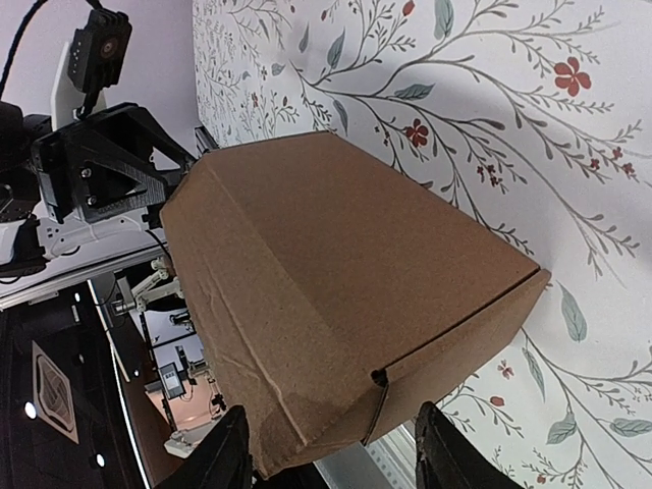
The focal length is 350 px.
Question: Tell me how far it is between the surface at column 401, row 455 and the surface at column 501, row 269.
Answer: ~26.0 cm.

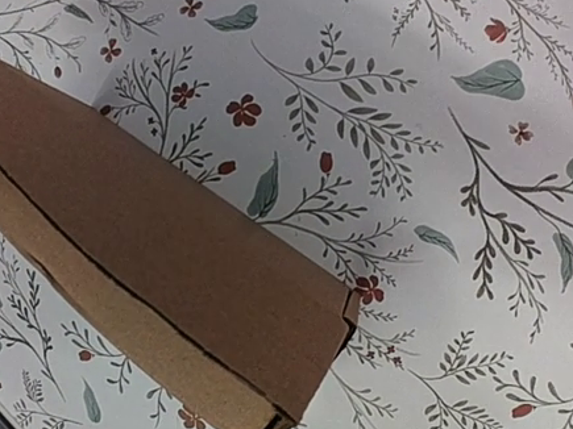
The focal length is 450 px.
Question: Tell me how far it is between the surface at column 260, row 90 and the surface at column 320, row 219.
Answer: ~6.9 cm.

